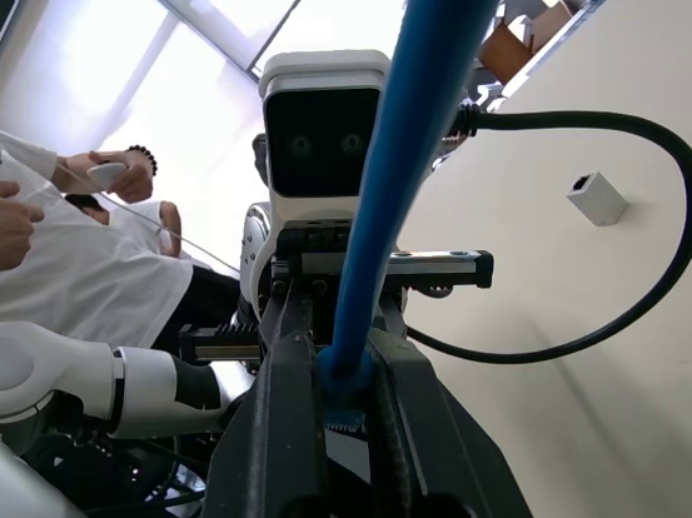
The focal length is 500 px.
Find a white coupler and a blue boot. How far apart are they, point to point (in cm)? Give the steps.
White coupler: at (600, 197), depth ≈ 33.6 cm
Blue boot: at (342, 377), depth ≈ 8.2 cm
Difference across the image ≈ 22.3 cm
Depth difference = 33.6 - 8.2 = 25.4 cm
Distance = √(difference across the image² + depth difference²) = √(22.3² + 25.4²) = 33.8 cm
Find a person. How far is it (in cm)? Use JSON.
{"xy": [15, 250], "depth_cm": 69.0}
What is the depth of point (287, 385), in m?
0.07
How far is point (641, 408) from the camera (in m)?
0.24
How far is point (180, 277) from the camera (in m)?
0.97
